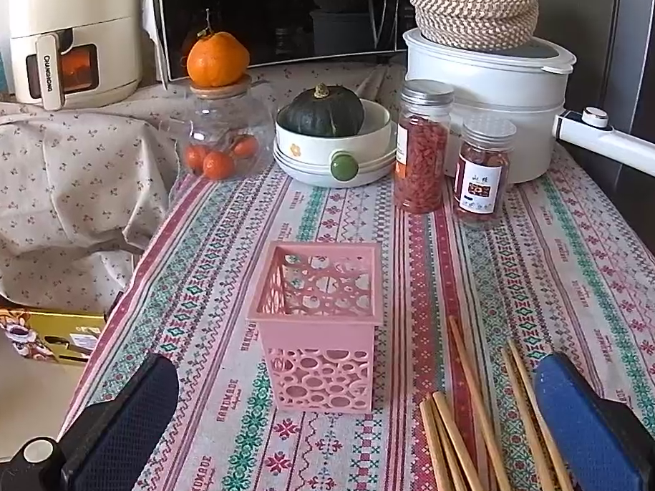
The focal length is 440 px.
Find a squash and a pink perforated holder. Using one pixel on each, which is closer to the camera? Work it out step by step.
Squash: at (325, 109), depth ~ 53.5 cm
Pink perforated holder: at (325, 355), depth ~ 26.4 cm
Compare the depths: 26.4 < 53.5
Closer: pink perforated holder
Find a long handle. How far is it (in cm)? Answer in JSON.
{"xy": [592, 132], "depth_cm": 49.7}
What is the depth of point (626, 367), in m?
0.322
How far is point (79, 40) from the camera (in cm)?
53.6
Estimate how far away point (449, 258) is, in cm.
45.5
